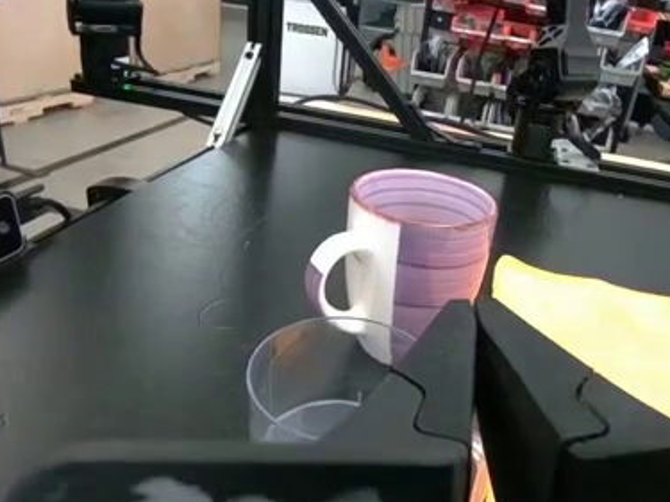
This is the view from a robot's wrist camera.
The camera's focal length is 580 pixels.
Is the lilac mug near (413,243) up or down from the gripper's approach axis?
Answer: Down.
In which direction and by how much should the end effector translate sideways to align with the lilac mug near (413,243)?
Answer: Left: 1.1 centimetres.
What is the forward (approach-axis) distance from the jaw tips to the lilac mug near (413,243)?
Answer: 18.5 centimetres.
